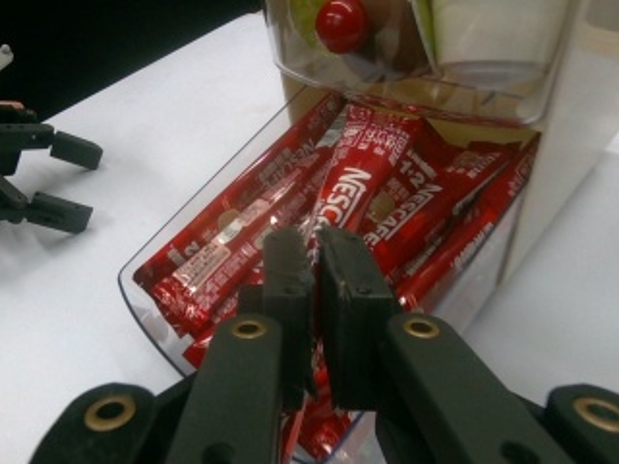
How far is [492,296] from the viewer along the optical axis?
8.63 inches

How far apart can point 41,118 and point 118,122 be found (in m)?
0.23

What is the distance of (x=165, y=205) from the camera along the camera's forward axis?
1.019 feet

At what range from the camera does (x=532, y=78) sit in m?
0.14

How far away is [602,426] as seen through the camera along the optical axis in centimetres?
5.5

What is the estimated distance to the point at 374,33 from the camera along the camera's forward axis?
0.471 feet

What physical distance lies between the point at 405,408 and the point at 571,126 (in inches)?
5.57

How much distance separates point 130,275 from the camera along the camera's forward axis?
18.0 cm

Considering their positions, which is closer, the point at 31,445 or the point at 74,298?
the point at 31,445

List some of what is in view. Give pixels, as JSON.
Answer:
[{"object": "clear plastic drawer", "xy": [151, 314]}]

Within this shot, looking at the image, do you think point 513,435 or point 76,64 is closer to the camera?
point 513,435

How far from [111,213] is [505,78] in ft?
0.92

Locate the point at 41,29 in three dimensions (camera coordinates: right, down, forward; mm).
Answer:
(-353, -267, 520)

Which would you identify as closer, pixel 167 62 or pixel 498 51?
pixel 498 51

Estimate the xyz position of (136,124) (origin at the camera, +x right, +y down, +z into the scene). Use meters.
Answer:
(-0.175, -0.109, 0.410)

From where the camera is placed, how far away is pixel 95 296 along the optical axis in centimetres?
25.4

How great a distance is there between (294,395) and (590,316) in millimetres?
183

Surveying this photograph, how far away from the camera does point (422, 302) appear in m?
0.15
